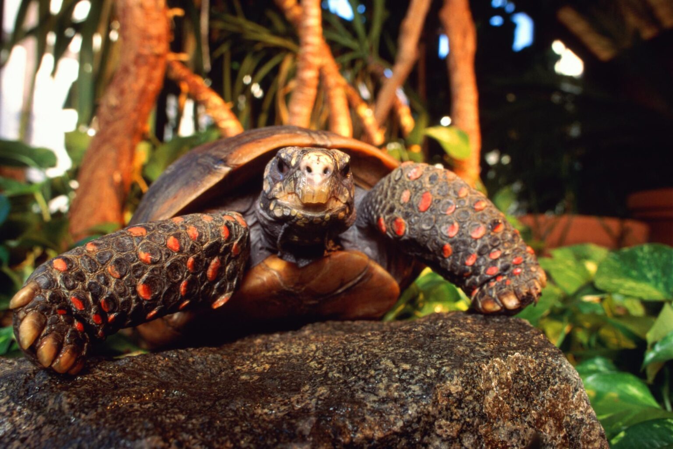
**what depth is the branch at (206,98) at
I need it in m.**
0.744 meters.

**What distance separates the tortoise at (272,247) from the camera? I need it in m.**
0.408 meters.

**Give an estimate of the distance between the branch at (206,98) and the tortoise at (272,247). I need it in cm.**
40.4 centimeters.

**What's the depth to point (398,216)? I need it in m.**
0.403 meters.

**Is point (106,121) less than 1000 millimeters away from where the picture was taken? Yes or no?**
Yes.

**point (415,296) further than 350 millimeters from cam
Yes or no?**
Yes.

